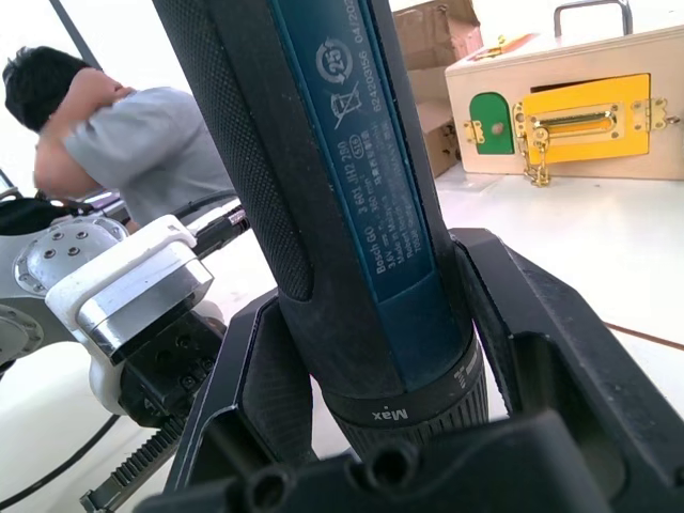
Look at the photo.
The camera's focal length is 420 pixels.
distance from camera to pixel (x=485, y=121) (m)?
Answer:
0.423 m from the camera.
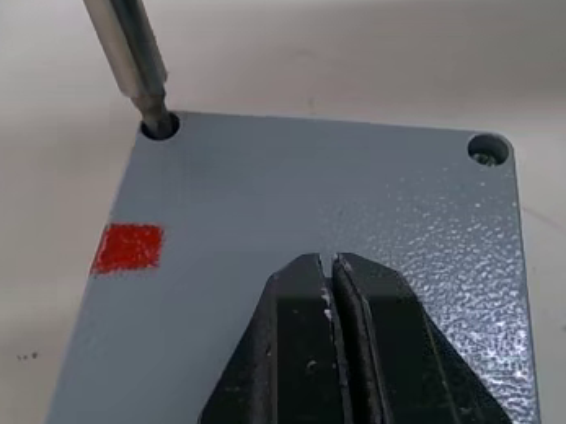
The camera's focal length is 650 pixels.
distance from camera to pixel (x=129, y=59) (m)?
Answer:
0.112 m from the camera.
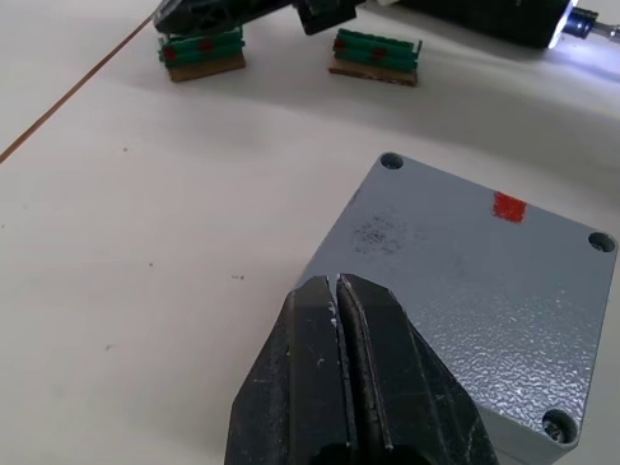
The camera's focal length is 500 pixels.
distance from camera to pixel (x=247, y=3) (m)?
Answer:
0.245 m from the camera.
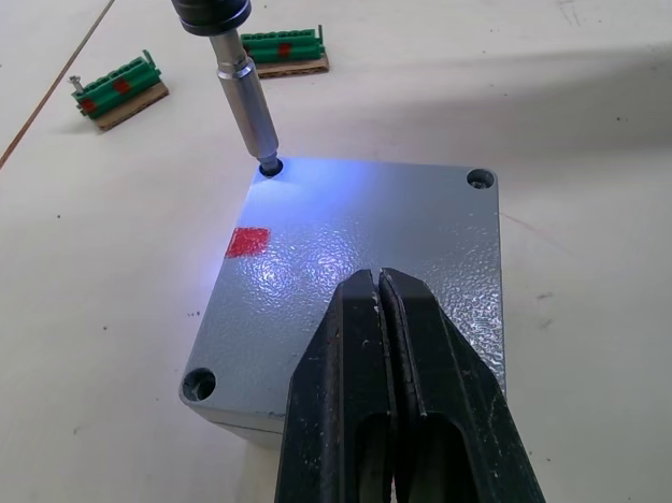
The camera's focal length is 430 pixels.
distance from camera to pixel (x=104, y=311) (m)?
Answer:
0.168 m from the camera.
